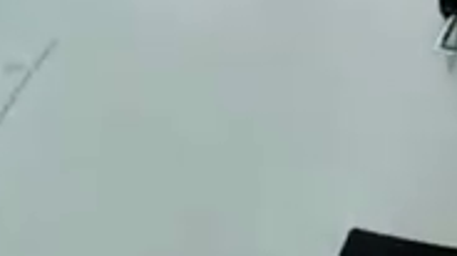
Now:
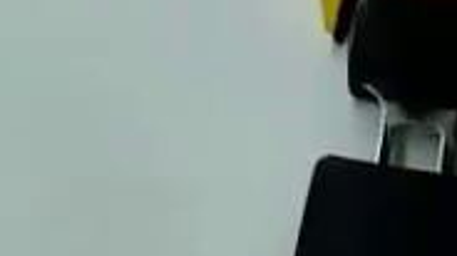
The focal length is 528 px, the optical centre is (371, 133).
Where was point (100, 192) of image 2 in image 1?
[215, 230]
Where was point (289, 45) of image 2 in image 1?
[351, 138]
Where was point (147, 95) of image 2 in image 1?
[252, 167]
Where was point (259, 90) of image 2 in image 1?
[328, 169]
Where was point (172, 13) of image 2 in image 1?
[272, 108]
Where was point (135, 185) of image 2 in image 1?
[239, 227]
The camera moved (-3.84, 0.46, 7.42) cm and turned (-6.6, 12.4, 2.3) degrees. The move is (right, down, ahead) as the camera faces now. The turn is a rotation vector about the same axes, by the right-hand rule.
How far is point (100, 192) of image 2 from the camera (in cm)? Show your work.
In image 1: (215, 230)
Lens distortion: too large to triangulate
Depth by eye ~ 15.3 cm
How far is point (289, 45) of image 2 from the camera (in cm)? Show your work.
In image 1: (351, 138)
Lens distortion: small
With the camera's turn undone = (351, 138) rotated by (6.6, -12.4, -2.3) degrees = (232, 79)
Shift in x = 232 - 289 = -57 px
Pixels from centre = 232 - 371 = -139 px
Depth = (focal length * move right - pixels from centre * move ahead) / shift = (528 * (-3.84) - (-139) * 7.42) / (-57) = (-2027.52 - (-1031.38)) / (-57) = -996.14 / (-57) = 17.5 cm
